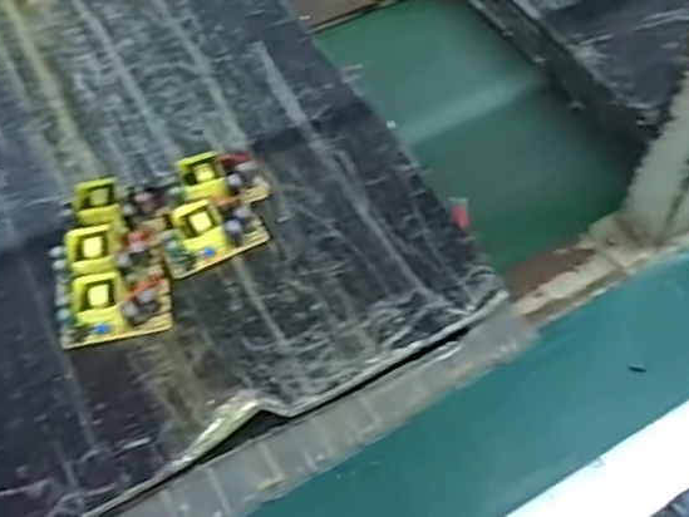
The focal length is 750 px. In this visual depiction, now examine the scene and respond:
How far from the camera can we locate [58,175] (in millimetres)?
532

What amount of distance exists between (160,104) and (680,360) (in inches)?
16.17

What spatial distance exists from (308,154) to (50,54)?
236 mm

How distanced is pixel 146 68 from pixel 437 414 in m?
0.351

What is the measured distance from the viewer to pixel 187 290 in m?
0.472

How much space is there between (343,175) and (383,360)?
0.144 m

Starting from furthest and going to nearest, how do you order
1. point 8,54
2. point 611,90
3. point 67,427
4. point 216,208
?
1. point 8,54
2. point 611,90
3. point 216,208
4. point 67,427

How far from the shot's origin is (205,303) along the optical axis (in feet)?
1.530

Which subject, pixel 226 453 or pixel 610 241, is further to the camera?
pixel 610 241

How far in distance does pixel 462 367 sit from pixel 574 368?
71 mm

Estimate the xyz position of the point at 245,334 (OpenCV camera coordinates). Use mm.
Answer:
(-60, 46, 452)

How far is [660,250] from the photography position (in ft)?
1.718

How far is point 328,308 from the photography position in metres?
0.459

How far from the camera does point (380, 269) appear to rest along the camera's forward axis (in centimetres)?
47.3

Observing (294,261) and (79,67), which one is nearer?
(294,261)

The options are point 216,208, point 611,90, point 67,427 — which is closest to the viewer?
point 67,427

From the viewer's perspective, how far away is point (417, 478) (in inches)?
17.29

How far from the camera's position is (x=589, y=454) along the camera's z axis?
44.0 cm

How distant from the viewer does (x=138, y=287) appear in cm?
45.8

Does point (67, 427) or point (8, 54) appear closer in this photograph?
point (67, 427)

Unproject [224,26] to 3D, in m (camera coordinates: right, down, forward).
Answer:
(-0.099, -0.190, 0.615)

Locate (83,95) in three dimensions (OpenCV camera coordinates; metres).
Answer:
(-0.198, -0.123, 0.572)

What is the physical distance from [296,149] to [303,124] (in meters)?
0.026
